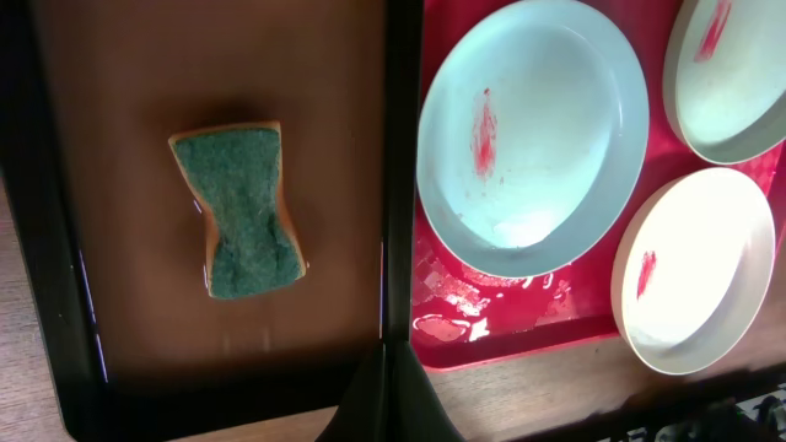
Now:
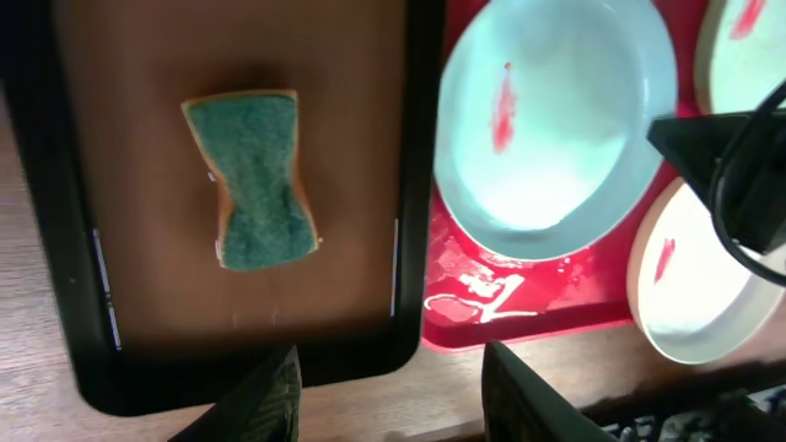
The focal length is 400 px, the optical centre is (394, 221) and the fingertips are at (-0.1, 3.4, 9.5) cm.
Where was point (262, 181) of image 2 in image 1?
[248, 211]
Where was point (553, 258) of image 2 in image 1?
[538, 275]
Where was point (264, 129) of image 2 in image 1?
[249, 161]
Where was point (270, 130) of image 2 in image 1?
[255, 162]
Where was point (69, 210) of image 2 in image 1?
[56, 241]
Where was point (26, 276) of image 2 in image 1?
[12, 312]
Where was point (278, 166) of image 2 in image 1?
[263, 196]
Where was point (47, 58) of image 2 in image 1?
[37, 98]
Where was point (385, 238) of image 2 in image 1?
[371, 262]
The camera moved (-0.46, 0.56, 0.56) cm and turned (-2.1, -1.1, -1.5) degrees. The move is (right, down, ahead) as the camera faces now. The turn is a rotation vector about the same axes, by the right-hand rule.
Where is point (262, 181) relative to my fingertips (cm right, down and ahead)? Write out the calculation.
Match in image 1: (248, 211)
Lens distortion: small
With the camera's turn undone = (248, 211) rotated by (2.1, 1.1, 1.5) degrees = (257, 193)
Disparity in y = 193 - 181 = 12 px
Pixels from centre = 193 - 221 = -28 px
Depth = (focal length * move down - pixels from centre * move ahead) / disparity = (400 * 0.56 - (-28) * 0.56) / 12 = (224 - (-15.68)) / 12 = 239.68 / 12 = 20.0 cm
Right of the camera = (x - centre x) * depth / focal length = (262 - 394) * 20.0 / 400 = -6.6 cm
Down from the camera = (y - centre y) * depth / focal length = (181 - 221) * 20.0 / 400 = -2.0 cm
Offset = (right, down, depth) - fingertips = (-6.6, -2.0, 20.0) - (-0.1, 3.4, 9.5) = (-6.5, -5.4, 10.5) cm
Is that point where the fingertips would close? no
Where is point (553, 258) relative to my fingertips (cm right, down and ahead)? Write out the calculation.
Match in image 1: (538, 275)
Lens distortion: small
With the camera's turn undone = (538, 275) rotated by (2.1, 1.1, 1.5) degrees = (545, 264)
Disparity in x = 545 - 553 = -8 px, too small to triangulate
Depth by eye: about 29.2 cm
Right of the camera = (x - centre x) * depth / focal length = (553 - 394) * 29.2 / 400 = 11.6 cm
Down from the camera = (y - centre y) * depth / focal length = (258 - 221) * 29.2 / 400 = 2.7 cm
Offset = (right, down, depth) - fingertips = (11.6, 2.7, 29.2) - (-0.1, 3.4, 9.5) = (11.7, -0.7, 19.7) cm
Is that point where the fingertips would close? no
